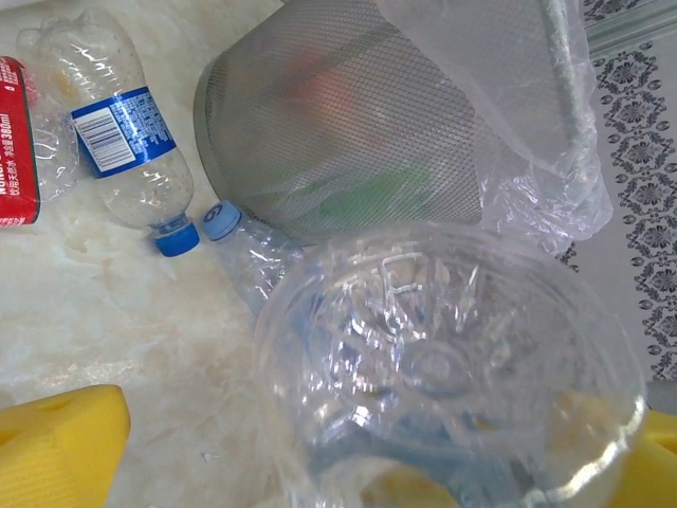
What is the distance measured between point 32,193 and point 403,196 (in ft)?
0.748

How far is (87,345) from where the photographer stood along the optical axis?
0.265 m

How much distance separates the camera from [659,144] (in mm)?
562

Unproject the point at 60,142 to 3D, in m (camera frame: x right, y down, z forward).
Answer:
(-0.144, -0.061, 0.218)

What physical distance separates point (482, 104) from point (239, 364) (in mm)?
279

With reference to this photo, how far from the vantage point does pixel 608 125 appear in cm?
59.8

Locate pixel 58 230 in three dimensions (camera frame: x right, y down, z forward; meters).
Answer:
(-0.173, -0.017, 0.261)

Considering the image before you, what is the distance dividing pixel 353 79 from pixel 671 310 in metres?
0.546

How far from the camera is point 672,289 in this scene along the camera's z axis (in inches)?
21.39

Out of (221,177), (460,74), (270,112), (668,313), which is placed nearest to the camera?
(460,74)

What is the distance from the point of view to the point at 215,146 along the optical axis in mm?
353

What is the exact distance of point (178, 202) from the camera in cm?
29.1

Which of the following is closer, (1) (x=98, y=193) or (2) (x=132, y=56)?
(2) (x=132, y=56)

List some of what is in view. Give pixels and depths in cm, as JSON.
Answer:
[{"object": "red-labelled bottle", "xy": [16, 138], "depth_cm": 20.3}]

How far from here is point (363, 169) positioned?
29.7 cm

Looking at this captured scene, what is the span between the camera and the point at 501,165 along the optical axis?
0.232 metres

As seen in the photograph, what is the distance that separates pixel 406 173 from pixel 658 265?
0.476 metres

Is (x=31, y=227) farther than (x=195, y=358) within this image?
No
